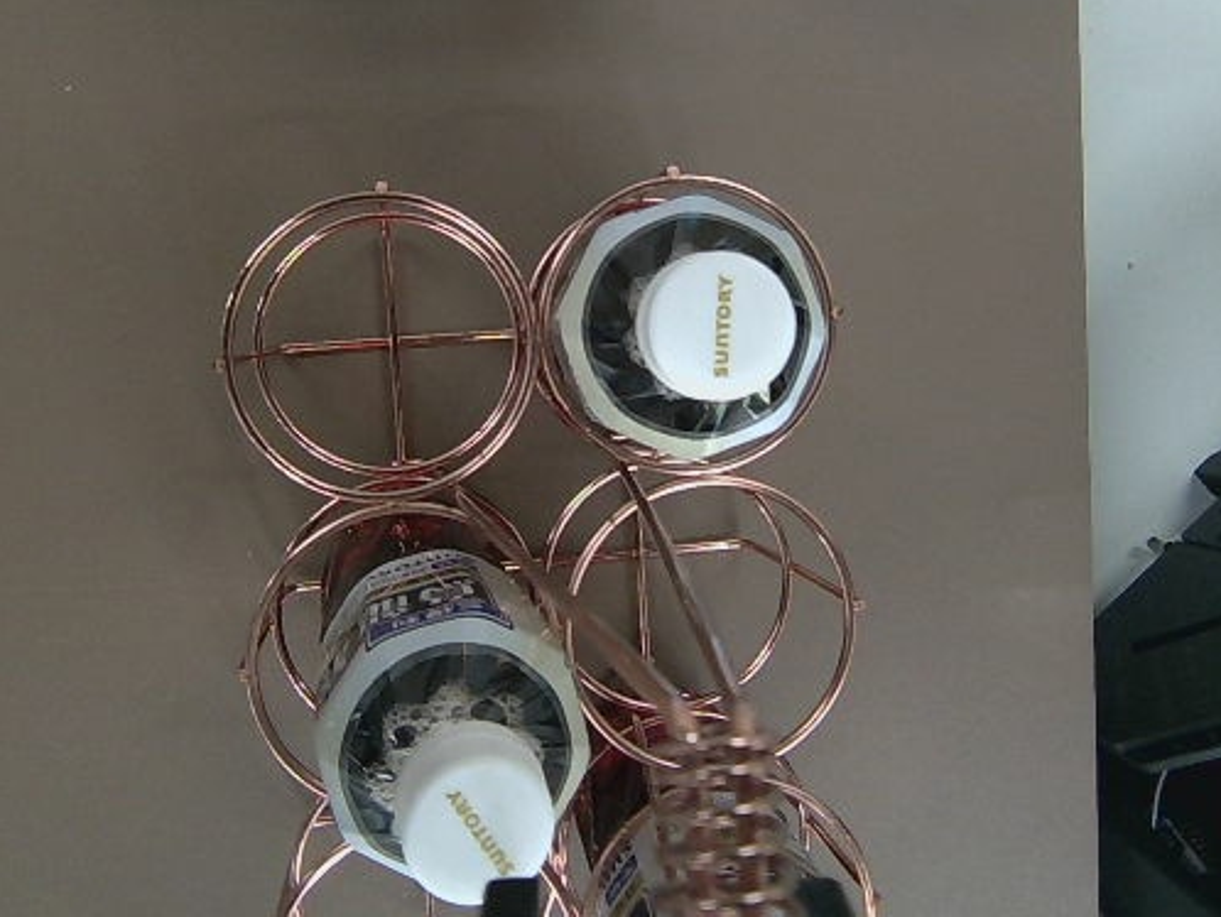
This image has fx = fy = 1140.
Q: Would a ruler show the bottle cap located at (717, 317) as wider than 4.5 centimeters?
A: no
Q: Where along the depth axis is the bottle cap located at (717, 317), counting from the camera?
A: approx. 22.5 centimeters
